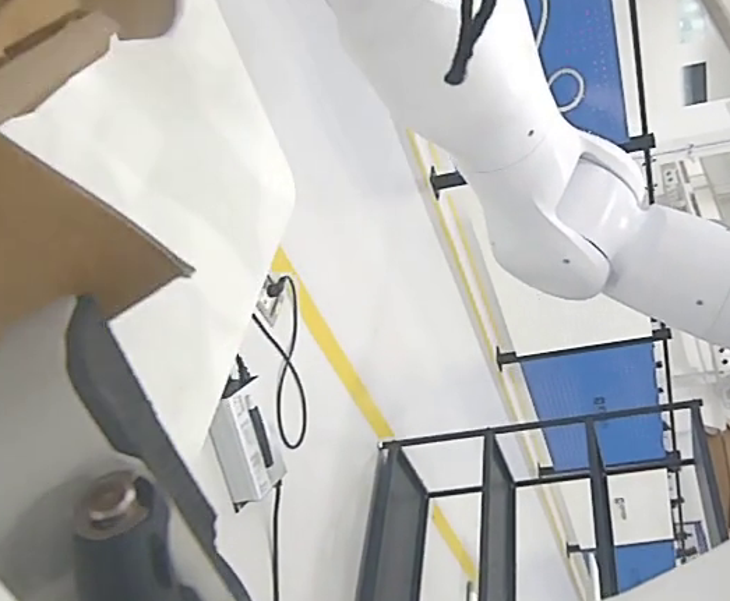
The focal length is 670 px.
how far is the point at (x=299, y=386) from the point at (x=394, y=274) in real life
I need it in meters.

1.03

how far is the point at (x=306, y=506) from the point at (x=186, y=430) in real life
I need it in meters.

1.44

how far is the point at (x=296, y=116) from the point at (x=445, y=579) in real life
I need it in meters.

1.88

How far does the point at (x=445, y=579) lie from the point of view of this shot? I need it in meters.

2.70

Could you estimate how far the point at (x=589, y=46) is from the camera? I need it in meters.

2.78

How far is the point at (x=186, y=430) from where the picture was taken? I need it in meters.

0.48

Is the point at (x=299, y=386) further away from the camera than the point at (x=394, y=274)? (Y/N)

N

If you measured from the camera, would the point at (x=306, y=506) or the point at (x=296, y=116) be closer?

point at (x=306, y=506)

